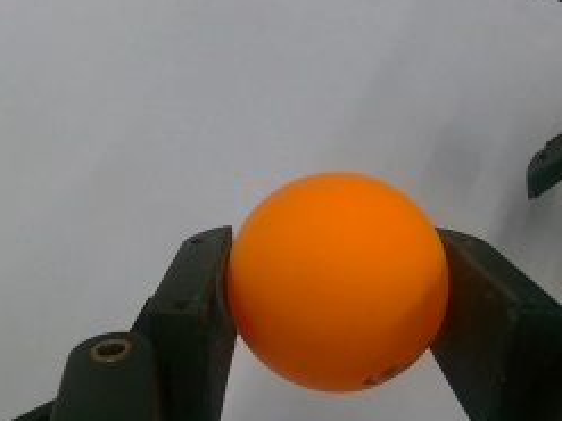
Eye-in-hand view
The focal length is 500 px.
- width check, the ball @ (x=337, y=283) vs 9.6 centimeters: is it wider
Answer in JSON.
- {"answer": false}
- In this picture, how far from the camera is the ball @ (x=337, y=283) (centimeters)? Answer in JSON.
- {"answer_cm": 8.4}
